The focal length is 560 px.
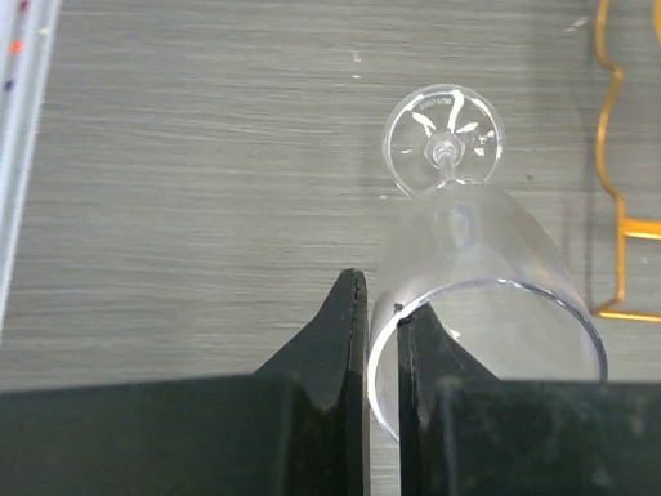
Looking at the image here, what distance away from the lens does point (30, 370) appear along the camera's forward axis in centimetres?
42.6

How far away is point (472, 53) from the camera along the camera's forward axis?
0.439 meters

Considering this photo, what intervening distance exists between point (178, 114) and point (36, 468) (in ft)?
1.461

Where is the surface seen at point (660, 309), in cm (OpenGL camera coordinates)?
(24.7, -4.7, -39.0)

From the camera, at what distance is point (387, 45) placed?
447mm

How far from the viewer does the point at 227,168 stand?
0.440 metres

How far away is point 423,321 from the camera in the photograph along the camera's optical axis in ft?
0.359

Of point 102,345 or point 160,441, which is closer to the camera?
point 160,441

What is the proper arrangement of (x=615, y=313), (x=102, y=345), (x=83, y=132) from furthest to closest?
(x=83, y=132), (x=102, y=345), (x=615, y=313)

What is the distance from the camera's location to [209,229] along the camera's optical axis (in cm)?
43.3

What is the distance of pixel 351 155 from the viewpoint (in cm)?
43.3

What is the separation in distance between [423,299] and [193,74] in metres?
0.393

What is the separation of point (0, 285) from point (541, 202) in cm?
41.3

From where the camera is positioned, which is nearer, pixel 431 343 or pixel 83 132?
pixel 431 343

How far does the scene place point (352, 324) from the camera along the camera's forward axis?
0.109m

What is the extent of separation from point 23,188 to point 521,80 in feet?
1.297

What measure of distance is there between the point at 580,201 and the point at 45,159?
0.413 meters

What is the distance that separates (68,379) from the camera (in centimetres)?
42.3

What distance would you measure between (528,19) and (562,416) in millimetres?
479

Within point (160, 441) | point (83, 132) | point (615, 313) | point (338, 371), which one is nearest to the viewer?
point (160, 441)

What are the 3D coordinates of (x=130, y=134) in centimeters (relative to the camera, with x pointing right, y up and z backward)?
(-15.3, 8.9, -45.1)

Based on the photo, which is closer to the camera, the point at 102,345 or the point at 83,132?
the point at 102,345

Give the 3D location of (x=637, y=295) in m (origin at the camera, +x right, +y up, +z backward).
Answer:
(0.230, -0.036, -0.394)
